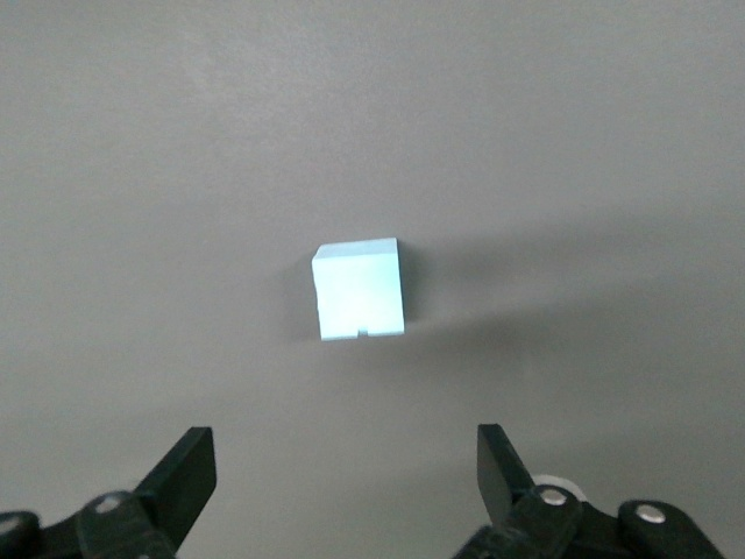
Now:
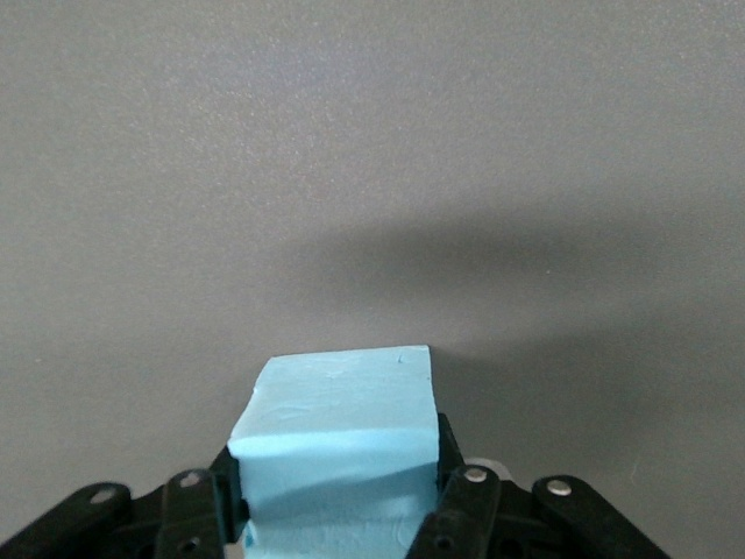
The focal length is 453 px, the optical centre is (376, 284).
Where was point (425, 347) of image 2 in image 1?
[394, 240]
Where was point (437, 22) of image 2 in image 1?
[404, 90]
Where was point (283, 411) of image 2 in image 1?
[335, 255]
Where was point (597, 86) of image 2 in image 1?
[475, 121]
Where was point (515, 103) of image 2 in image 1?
[438, 127]
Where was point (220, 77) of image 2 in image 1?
[305, 110]
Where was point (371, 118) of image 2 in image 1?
[374, 131]
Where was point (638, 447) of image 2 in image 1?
[497, 293]
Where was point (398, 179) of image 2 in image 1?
[385, 160]
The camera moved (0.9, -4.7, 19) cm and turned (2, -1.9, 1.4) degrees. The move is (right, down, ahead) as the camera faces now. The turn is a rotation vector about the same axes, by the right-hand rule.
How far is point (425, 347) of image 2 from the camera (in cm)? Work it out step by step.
Match in image 1: (394, 240)
Lens distortion: small
Without the rotation = (394, 240) rotated by (-2, 1.9, -1.4) degrees = (408, 255)
Disparity in y = 255 - 347 = -92 px
Pixels from centre = 255 - 284 = -29 px
Depth = (focal length * move down - pixels from centre * move ahead) / disparity = (453 * (-4.7) - (-29) * 19) / (-92) = (-2129.1 - (-551)) / (-92) = -1578.1 / (-92) = 17.2 cm
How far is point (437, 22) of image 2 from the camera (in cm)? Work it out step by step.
Match in image 1: (404, 90)
Lens distortion: small
Without the rotation = (404, 90) rotated by (-2, 1.9, -1.4) degrees = (414, 107)
Disparity in y = 107 - 22 = 85 px
Pixels from centre = 107 - 284 = -177 px
Depth = (focal length * move down - pixels from centre * move ahead) / disparity = (453 * (-4.7) - (-177) * 19) / 85 = (-2129.1 - (-3363)) / 85 = 1233.9 / 85 = 14.5 cm
